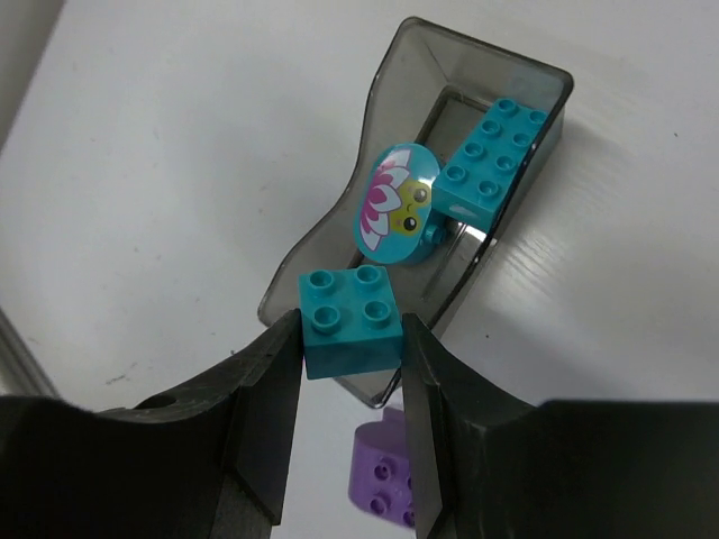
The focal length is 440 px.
Lateral offset, tool tip to the purple brick at pixel (380,483)? Tell me briefly.
Just about 11 mm right.

Fingertips to the cyan lego at pixel (351,313), what's the distance? Answer in a sentence.
Distance is 9 mm.

